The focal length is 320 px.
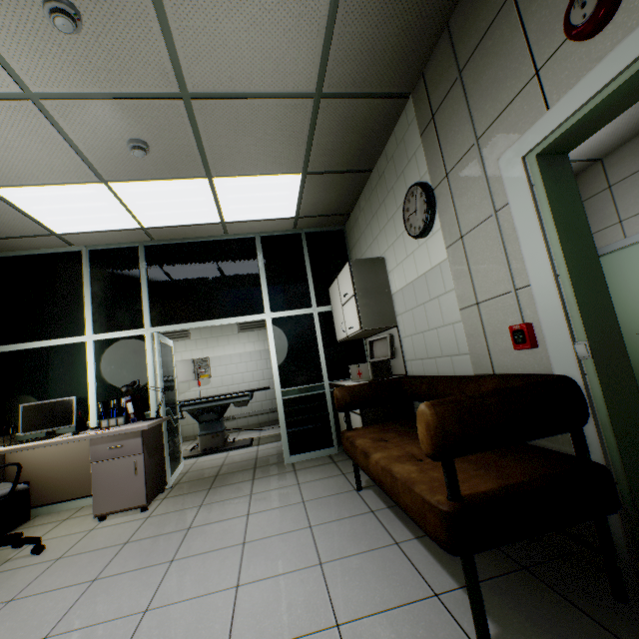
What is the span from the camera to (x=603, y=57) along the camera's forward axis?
128 centimetres

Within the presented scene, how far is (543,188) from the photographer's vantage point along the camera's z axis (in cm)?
160

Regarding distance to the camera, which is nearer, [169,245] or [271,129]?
[271,129]

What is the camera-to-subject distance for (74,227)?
12.6 feet

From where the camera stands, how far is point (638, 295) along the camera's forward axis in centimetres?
400

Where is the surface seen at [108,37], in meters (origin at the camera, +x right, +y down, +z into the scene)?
(-1.26, -1.68, 1.90)

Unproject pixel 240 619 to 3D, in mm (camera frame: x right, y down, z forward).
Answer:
(-400, 1510, 1608)

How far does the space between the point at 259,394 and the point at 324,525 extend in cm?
562

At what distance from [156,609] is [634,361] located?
5.62m

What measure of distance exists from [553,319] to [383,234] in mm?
2244

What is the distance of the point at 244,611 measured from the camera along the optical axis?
166 cm

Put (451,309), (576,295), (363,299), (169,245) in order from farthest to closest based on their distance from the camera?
(169,245), (363,299), (451,309), (576,295)

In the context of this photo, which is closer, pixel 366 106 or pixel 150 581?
pixel 150 581

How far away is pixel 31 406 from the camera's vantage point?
3682 millimetres

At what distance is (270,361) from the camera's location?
26.3 feet

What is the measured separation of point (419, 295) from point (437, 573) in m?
2.05

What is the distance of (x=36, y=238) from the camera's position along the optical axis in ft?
13.0

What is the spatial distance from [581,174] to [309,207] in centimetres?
389

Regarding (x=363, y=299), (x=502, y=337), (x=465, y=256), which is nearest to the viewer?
(x=502, y=337)

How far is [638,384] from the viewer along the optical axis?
13.5 ft

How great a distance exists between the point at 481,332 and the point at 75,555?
142 inches

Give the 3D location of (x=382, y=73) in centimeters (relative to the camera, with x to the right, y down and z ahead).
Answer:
(48, -187, 243)

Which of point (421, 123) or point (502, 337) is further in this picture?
point (421, 123)
